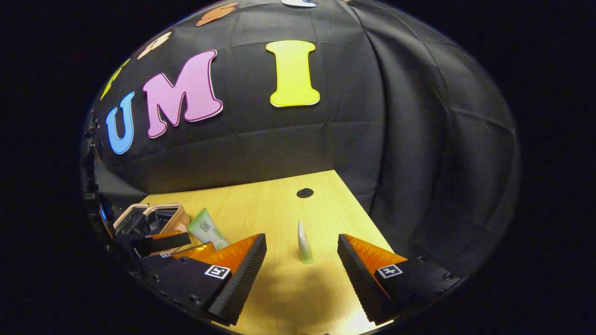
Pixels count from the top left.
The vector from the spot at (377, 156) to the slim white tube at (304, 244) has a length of 546 mm.
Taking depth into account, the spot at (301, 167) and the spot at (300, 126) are 182 mm apart.
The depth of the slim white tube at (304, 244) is 203 mm.
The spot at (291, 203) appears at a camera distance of 433 mm.
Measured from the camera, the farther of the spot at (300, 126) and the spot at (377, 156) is the spot at (377, 156).
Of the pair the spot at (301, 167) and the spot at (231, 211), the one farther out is the spot at (301, 167).
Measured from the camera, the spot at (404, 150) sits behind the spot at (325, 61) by 93 mm.
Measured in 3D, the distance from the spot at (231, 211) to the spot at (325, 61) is 655 mm.
